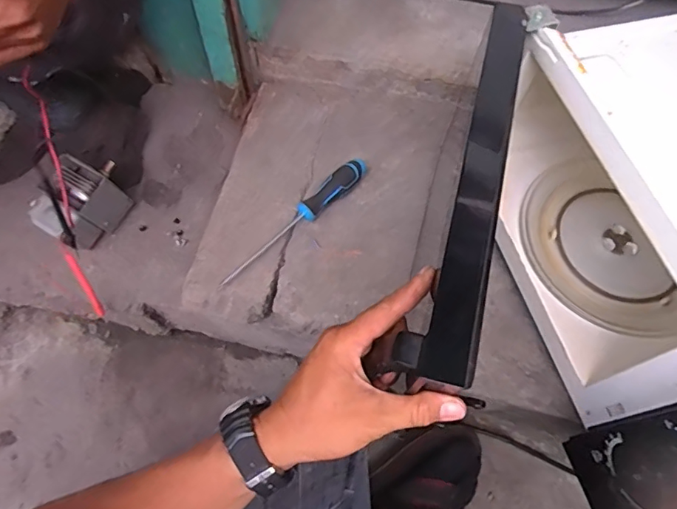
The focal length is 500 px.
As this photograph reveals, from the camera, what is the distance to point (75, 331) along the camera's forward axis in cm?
79.1

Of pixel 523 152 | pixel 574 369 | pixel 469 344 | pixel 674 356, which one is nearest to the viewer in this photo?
pixel 469 344

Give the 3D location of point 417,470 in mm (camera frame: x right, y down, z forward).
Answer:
(106, 290, 667)

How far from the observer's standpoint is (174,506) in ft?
1.095

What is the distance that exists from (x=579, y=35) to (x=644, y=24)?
0.077 metres

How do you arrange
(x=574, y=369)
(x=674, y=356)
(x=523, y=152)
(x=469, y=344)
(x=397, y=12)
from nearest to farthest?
(x=469, y=344) < (x=674, y=356) < (x=574, y=369) < (x=523, y=152) < (x=397, y=12)

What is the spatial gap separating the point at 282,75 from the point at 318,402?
24.11 inches

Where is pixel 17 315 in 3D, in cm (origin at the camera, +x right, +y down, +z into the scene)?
(-52.2, 9.9, 80.7)

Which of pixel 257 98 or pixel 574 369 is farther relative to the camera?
pixel 257 98

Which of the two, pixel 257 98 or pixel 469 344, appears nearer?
pixel 469 344

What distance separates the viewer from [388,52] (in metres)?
0.729

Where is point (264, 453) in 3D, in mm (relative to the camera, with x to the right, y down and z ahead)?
(-50, 136, 340)

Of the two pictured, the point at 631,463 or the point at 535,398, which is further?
the point at 535,398

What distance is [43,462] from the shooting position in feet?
2.397

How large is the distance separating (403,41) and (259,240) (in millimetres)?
370

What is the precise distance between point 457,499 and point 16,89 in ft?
2.845

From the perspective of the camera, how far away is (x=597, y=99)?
41.3 cm

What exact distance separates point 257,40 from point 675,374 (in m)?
0.674

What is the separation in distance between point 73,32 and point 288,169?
0.307m

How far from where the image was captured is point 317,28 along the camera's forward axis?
0.783m

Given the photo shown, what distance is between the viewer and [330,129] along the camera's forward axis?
761mm

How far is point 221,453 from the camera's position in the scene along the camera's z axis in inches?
13.52

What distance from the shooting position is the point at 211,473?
0.339 m
